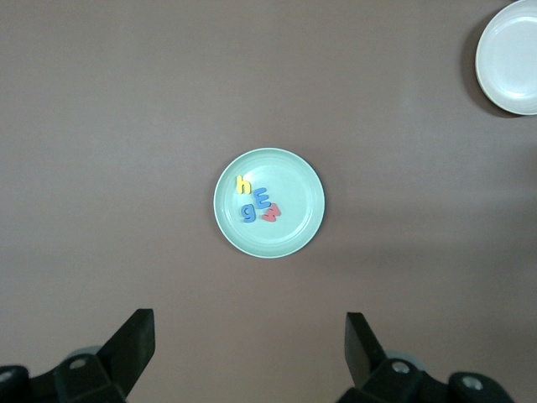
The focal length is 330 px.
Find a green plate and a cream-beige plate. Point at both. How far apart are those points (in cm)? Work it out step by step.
Green plate: pixel (296, 237), depth: about 60.3 cm
Cream-beige plate: pixel (511, 54), depth: about 58.5 cm
Gap in the image plane: about 51.0 cm
Depth gap = 60.3 - 58.5 = 1.8 cm
Straight-line distance = sqrt(gap in the image plane^2 + depth gap^2) = sqrt(51.0^2 + 1.8^2) = 51.0 cm
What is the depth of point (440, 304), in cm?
63.1
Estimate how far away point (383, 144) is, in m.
0.604
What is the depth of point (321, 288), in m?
0.626
